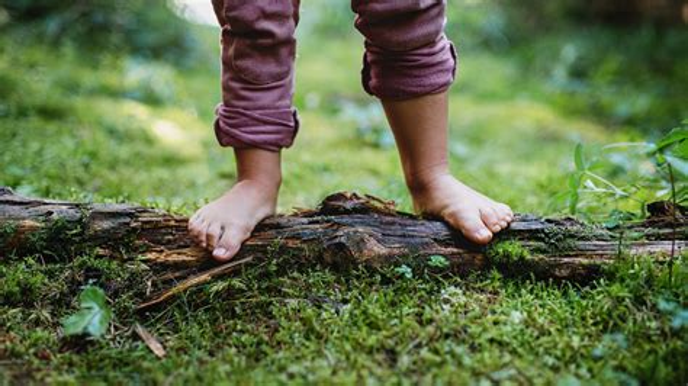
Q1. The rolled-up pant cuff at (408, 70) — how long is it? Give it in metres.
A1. 0.107

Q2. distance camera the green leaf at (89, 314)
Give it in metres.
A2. 0.935

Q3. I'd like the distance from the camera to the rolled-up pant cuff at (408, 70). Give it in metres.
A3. 1.113

